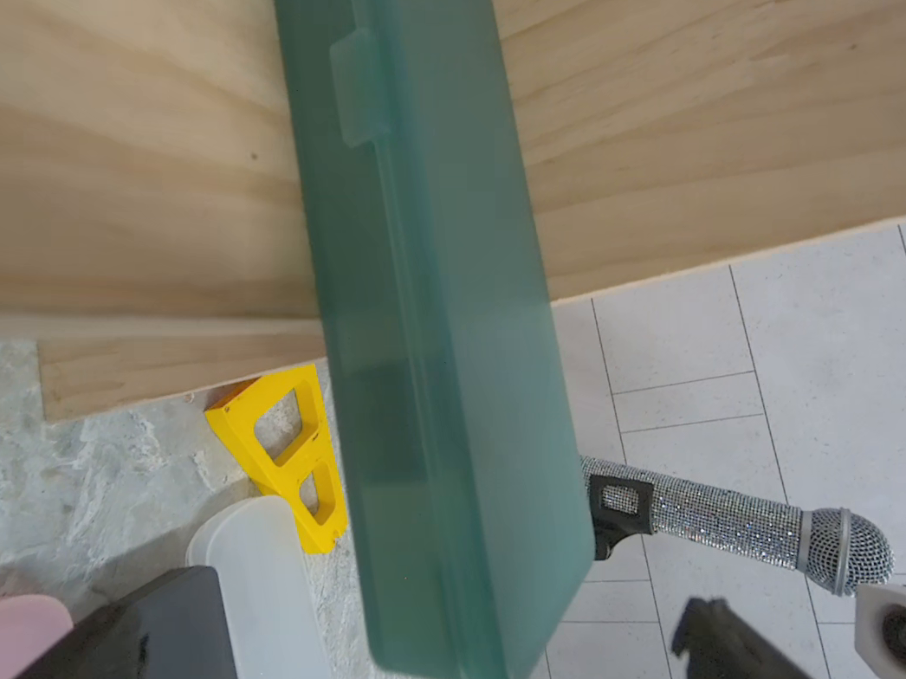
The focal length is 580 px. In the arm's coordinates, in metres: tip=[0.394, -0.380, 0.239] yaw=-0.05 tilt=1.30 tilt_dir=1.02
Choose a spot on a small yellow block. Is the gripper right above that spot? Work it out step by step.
Small yellow block: at (280, 475)
Spot straight below the gripper: (416, 623)
Offset right in the image ≈ 0.186 m (as if seen from straight overhead; perspective puts the point's pixel left of the landing spot)
Offset up in the image ≈ 0.092 m
Image right, in the arm's axes = (cos(yaw), sin(yaw)) = (cos(-0.05), sin(-0.05)) = (0.999, -0.050)
Image up, in the arm's axes = (-sin(yaw), cos(yaw)) = (0.050, 0.999)
Move = offset right × image right + offset up × image up = 0.186 × (0.999, -0.050) + 0.092 × (0.050, 0.999) = (0.190, 0.083) m
Target = tip + move = (0.394, -0.380) + (0.190, 0.083) = (0.584, -0.297) m
Distance to move = √(0.190² + 0.083²) = 0.207 m
Lined up (within 0.02 m)? 0.207 ≥ 0.02, so no
